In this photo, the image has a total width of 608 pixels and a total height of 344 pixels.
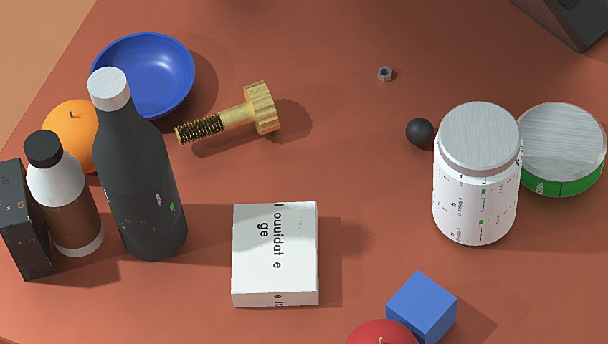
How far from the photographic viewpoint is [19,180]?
116.8cm

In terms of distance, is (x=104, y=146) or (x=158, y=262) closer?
(x=104, y=146)

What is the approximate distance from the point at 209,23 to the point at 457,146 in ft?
1.157

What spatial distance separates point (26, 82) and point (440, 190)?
1.431 meters

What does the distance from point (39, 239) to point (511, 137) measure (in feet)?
1.341

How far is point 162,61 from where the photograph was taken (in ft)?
4.385

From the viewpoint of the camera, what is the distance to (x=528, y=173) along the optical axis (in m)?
1.217

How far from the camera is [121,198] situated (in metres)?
1.138

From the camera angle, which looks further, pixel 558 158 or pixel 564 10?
pixel 564 10

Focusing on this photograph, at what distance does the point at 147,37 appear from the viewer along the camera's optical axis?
52.43 inches

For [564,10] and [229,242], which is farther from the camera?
[564,10]

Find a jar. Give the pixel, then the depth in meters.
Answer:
(477, 173), 1.113 meters

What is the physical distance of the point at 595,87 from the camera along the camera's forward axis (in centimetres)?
129.5

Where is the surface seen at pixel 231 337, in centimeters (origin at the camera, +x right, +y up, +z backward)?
(-6.2, -14.2, -118.3)

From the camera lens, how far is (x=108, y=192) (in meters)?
1.142

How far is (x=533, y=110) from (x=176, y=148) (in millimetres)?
331

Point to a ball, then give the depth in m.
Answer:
[419,132], 1.253 m

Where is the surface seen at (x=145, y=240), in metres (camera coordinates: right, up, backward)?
(-0.137, -0.059, -1.195)

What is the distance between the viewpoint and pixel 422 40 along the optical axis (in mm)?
1338
